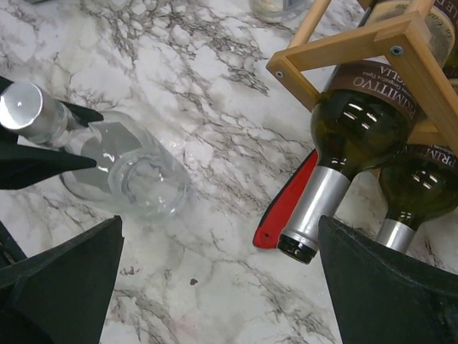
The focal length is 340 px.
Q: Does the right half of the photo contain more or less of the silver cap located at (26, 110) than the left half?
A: Less
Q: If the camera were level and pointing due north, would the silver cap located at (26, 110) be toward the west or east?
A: West
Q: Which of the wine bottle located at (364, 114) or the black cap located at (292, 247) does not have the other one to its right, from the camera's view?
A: The wine bottle
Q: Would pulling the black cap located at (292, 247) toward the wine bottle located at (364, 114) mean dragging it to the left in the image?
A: No
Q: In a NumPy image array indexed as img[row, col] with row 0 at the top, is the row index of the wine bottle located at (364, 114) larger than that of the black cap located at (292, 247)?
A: No
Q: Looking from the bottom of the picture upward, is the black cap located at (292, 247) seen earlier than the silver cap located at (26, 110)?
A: Yes
